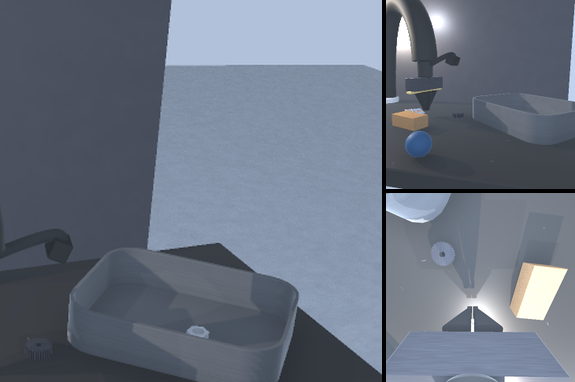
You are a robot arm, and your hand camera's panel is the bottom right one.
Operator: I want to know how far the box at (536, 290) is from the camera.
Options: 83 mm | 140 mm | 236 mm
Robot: 140 mm
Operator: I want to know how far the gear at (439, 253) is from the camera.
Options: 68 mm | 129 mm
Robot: 129 mm
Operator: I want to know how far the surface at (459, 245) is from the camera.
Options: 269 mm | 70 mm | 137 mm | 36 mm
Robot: 137 mm
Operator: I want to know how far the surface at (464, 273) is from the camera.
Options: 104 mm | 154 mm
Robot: 154 mm
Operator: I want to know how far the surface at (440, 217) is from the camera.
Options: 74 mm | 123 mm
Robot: 123 mm
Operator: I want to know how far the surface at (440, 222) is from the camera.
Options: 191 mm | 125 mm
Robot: 125 mm
